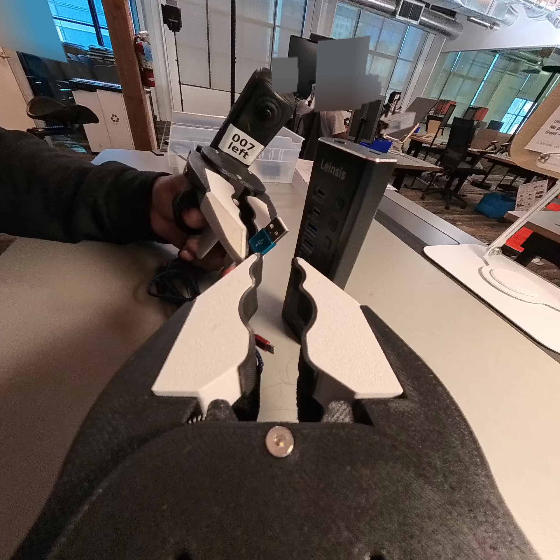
The scene depth at the surface at (267, 111) is 0.22 metres.
The photo places the surface at (139, 134) at a depth of 2.39 metres.
Comparing the surface at (65, 344) with the surface at (524, 63), the object at greater depth is the surface at (524, 63).
The distance from the camera to the surface at (470, 135) is 3.06 metres.
In the real scene, the surface at (343, 399) and the surface at (470, 135) are separated by 4.32 metres, point to point.
From the lens, the surface at (198, 39) is about 4.87 metres away.
Going straight from the surface at (267, 111) to the surface at (524, 63) covers 8.28 metres.
From the viewpoint of this photo, the surface at (343, 399) is 0.06 metres away.
